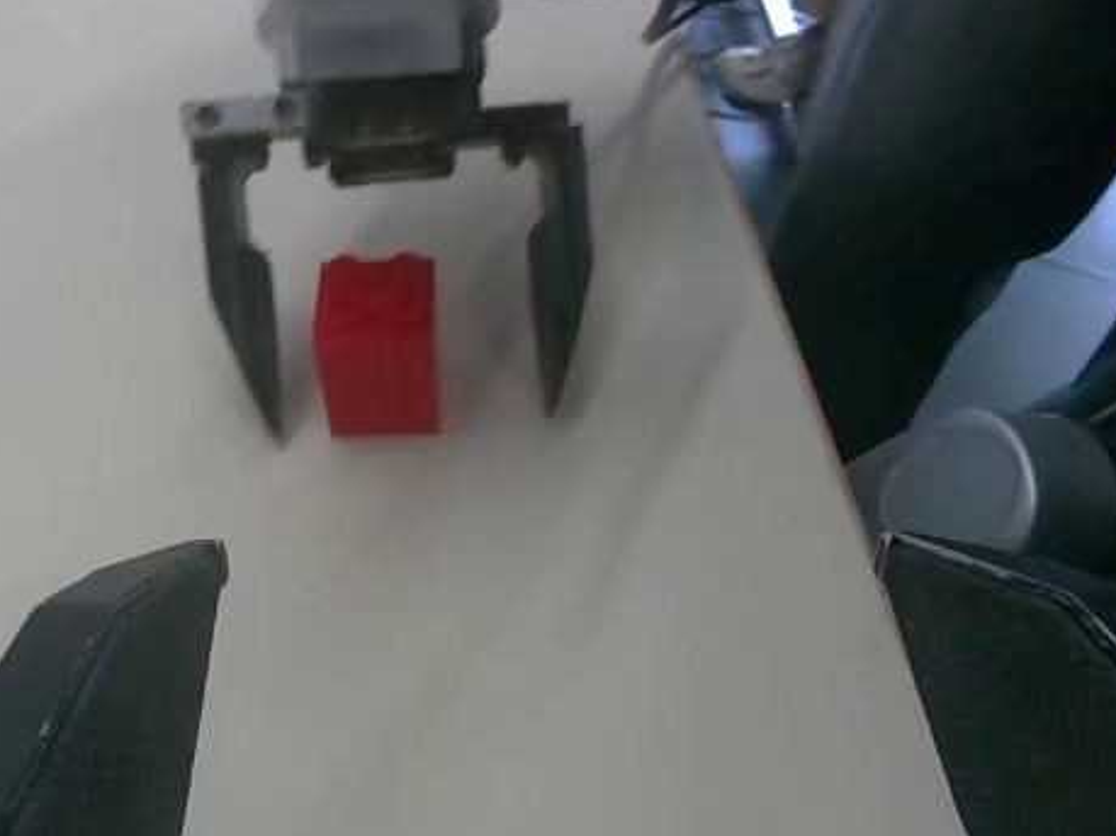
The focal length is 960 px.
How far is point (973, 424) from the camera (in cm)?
39.9
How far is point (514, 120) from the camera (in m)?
0.234
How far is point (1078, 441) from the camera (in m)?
0.383
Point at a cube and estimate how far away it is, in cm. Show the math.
Position in the image: (380, 343)
Edges: (373, 259), (379, 436)
Size in pixels = sqrt((379 - 373)^2 + (436 - 259)^2) = 177 px
Real size: about 4.6 cm
Depth = focal length * real size / size in pixels = 960 * 4.6 / 177 = 24.9 cm
